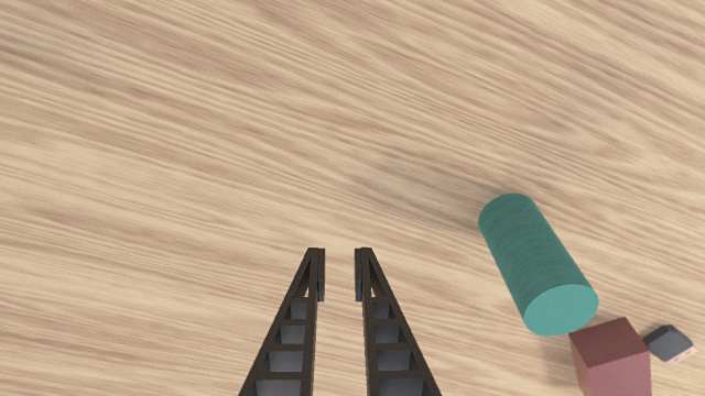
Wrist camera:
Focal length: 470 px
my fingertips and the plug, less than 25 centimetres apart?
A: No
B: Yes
A: No
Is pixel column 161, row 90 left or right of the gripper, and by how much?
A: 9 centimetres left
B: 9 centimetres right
A: 9 centimetres left
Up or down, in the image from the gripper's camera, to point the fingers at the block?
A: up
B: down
B: down
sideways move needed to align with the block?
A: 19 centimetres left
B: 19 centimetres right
B: 19 centimetres right
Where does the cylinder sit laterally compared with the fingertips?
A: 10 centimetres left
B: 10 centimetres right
B: 10 centimetres right
